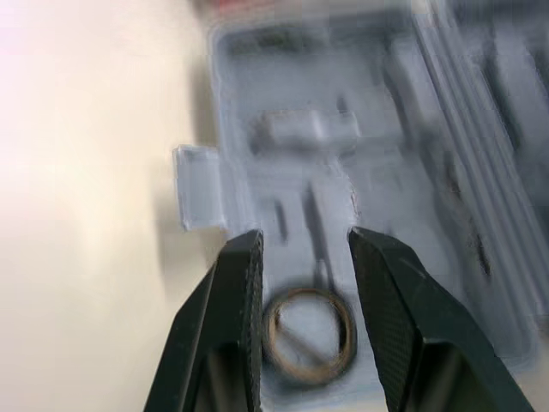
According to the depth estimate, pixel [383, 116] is 0.173 m from the camera.
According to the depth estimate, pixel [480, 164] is 0.154 m from the camera.
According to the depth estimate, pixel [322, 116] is 0.174 m from the camera.
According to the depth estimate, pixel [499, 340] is 0.138 m from the camera.
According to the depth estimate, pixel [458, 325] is 0.059 m from the camera.
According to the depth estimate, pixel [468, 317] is 0.061 m from the camera.
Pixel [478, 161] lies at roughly 0.154 m from the camera.
